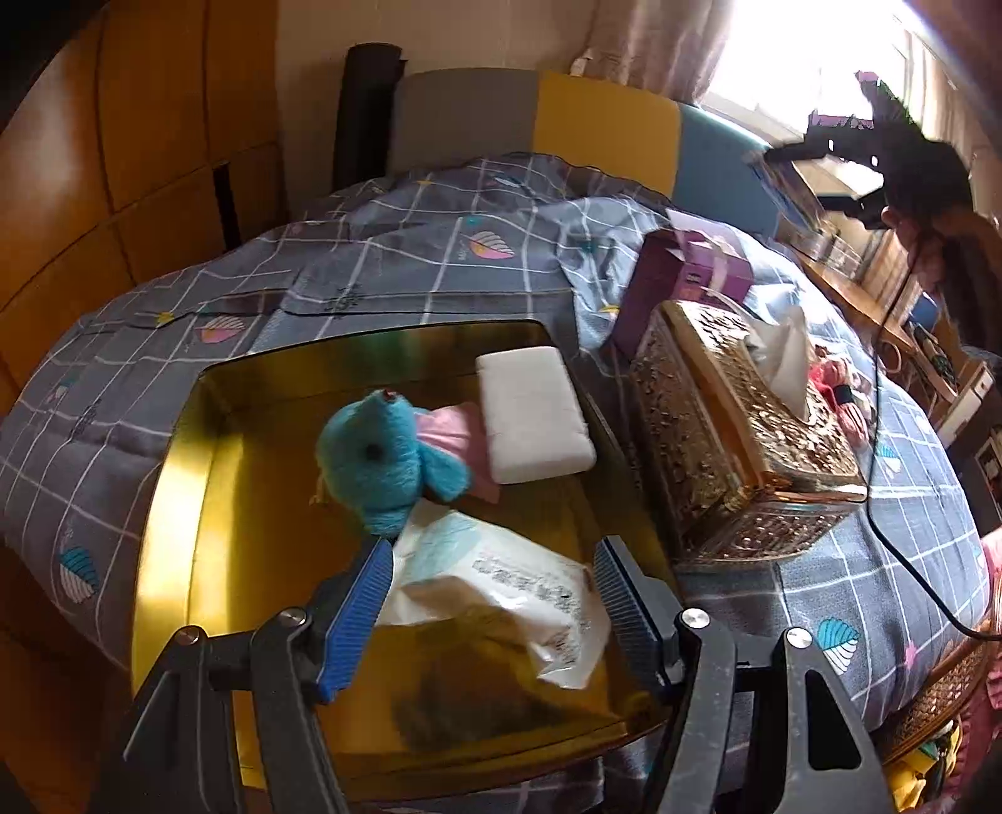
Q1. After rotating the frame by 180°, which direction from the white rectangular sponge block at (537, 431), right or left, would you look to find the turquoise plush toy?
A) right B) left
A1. A

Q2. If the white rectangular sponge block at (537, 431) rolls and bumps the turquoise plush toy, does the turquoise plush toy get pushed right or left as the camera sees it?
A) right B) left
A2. B

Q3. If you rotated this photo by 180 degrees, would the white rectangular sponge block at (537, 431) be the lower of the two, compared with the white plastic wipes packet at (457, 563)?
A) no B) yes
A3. B

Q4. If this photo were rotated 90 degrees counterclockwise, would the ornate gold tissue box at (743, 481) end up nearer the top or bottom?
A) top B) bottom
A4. A

